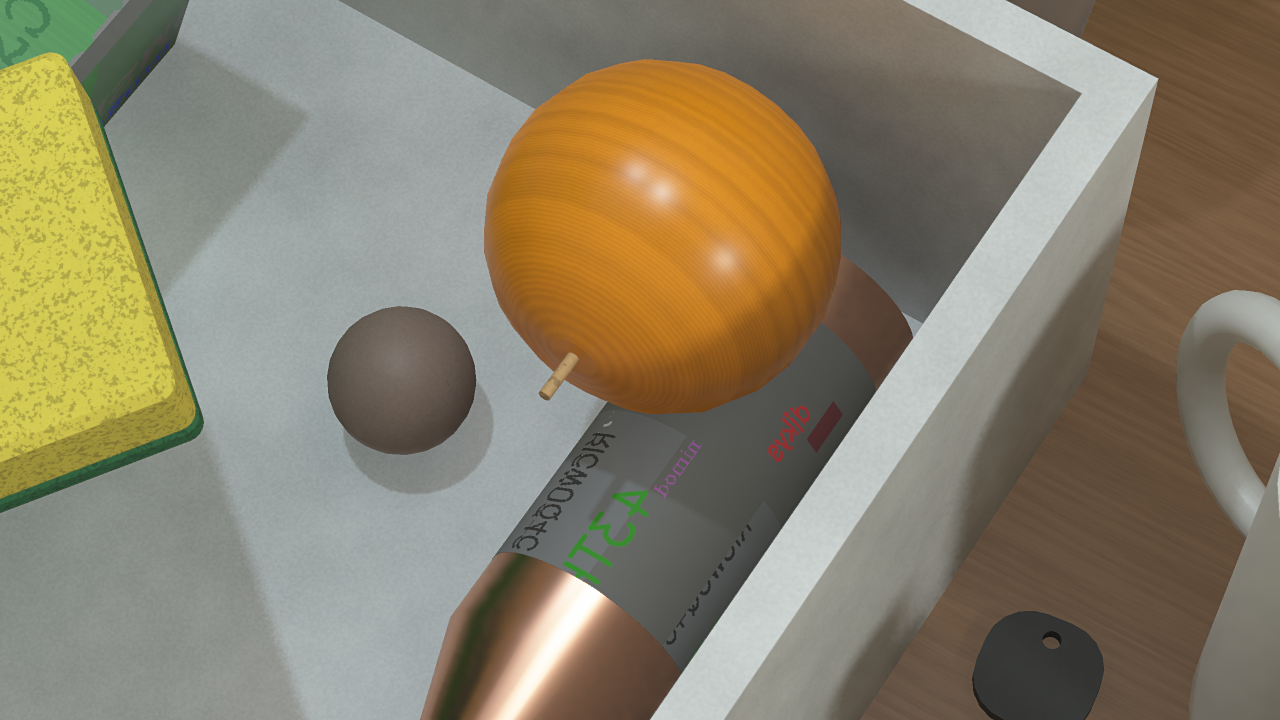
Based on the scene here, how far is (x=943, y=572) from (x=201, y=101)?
20.7cm

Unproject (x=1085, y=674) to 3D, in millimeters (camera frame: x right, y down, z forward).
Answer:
(92, 65, 607)

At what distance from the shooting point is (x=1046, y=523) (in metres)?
0.627

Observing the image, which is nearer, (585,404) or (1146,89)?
(1146,89)

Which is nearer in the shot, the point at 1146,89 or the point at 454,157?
the point at 1146,89

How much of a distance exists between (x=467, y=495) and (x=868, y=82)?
12.9 centimetres

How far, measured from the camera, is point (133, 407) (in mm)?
514

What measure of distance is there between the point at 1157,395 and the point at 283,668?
19.8cm

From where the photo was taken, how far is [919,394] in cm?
50.8

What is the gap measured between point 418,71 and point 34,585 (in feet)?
0.491

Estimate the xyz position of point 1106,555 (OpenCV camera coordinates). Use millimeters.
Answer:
(99, 42, 623)

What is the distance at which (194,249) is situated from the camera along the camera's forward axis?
66.0 centimetres

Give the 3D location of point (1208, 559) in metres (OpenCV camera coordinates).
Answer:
(0.121, 0.042, 0.622)

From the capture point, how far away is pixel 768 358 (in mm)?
551

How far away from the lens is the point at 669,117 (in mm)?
540

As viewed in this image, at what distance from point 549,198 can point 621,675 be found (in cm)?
9.6

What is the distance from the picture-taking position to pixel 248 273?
65.6cm

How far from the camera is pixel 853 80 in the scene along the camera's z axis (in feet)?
1.900

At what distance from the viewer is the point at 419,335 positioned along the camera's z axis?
61.4 cm

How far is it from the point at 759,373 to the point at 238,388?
0.142m

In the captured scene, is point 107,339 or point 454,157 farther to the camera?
point 454,157
